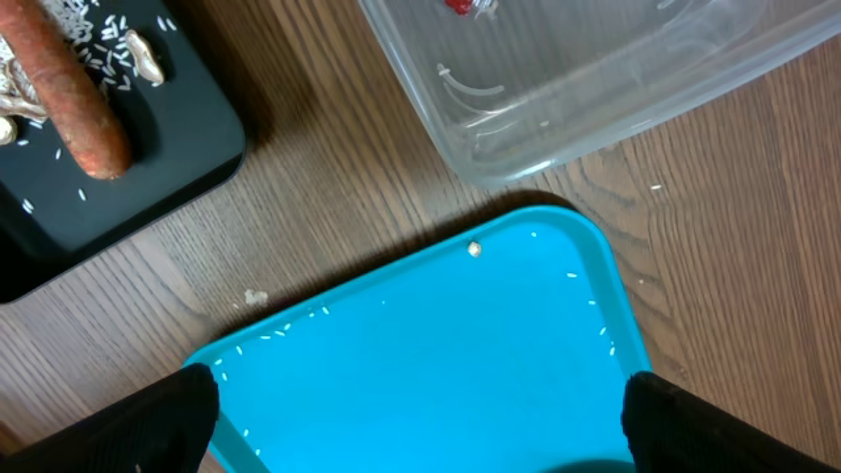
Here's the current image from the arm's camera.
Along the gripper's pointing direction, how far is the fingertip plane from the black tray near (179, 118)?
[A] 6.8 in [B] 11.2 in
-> A
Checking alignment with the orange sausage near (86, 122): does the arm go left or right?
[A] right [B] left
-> B
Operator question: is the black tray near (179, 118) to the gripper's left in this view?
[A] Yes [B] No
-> A
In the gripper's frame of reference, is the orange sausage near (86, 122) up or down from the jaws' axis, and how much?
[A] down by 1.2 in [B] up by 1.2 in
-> B
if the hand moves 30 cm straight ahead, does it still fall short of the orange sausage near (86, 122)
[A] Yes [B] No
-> B
